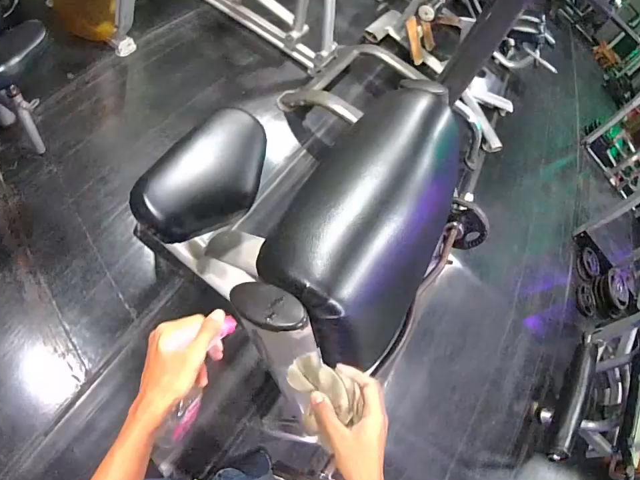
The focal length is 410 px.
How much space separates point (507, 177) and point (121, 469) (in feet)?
8.977

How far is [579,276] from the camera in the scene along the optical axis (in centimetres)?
233.7

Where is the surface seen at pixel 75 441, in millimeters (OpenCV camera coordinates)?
(-770, 681, 1044)

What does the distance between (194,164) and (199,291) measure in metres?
0.592

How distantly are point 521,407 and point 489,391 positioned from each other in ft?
0.834

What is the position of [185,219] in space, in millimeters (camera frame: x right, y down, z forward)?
(-310, -45, 912)

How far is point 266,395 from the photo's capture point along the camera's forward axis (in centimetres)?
130.9

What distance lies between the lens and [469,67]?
146.0 cm

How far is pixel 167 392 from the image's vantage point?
15.06 inches

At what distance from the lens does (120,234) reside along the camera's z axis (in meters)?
1.378

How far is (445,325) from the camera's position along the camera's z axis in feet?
6.344

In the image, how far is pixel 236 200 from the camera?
998mm

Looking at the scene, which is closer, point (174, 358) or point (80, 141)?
point (174, 358)

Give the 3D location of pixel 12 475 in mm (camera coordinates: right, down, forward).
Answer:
(-962, 808, 886)

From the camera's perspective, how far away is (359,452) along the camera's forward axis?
0.402 m

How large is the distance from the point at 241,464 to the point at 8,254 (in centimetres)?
111.4

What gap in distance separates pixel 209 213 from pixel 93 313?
0.678 meters

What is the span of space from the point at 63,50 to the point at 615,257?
370.4 centimetres

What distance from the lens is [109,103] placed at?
1601 millimetres
